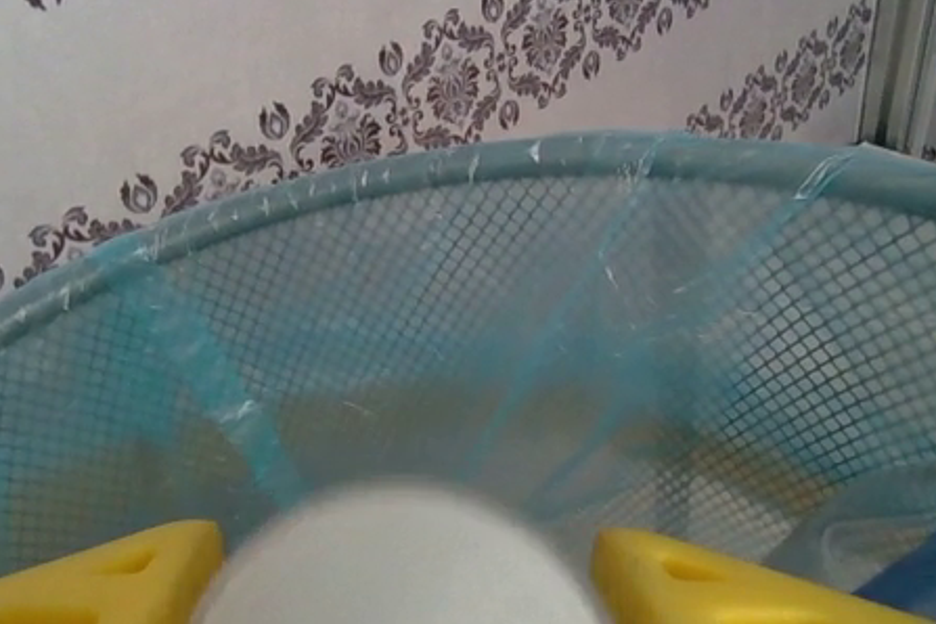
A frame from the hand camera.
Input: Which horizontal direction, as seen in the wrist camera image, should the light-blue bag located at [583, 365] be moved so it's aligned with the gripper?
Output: left
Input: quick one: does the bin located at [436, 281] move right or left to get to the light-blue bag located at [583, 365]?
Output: right
